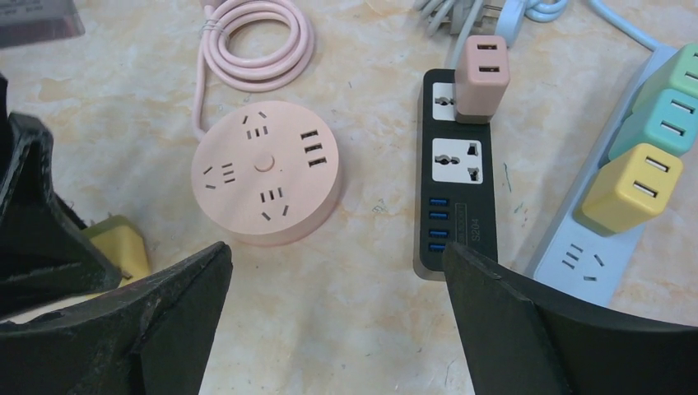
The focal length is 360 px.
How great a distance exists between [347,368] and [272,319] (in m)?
0.06

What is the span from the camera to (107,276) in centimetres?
21.6

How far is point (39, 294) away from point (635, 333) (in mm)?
249

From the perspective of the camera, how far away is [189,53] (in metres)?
0.34

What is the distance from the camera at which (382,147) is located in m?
0.29

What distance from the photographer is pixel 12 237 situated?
0.16 meters

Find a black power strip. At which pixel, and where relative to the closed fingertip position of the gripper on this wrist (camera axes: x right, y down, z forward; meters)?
[461, 182], offset (0.079, -0.032, 0.091)

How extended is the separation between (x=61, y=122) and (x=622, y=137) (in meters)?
0.44

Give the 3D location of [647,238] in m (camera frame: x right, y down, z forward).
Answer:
(0.211, 0.027, 0.249)

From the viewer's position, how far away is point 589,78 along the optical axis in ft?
0.99

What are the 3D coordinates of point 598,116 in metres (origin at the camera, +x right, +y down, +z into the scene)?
(0.204, -0.068, 0.288)

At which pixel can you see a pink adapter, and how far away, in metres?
(481, 78), 0.216 metres

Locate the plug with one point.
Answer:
(124, 248)

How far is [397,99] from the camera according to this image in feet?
1.00

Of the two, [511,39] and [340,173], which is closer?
[340,173]

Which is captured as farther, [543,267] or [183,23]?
[183,23]

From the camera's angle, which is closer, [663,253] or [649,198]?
[649,198]

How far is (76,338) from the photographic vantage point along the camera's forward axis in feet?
0.20

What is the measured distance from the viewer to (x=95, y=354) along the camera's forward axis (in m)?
0.07

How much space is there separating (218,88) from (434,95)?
191 mm

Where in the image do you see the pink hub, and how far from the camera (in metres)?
(264, 173), 0.252 metres

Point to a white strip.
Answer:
(576, 256)
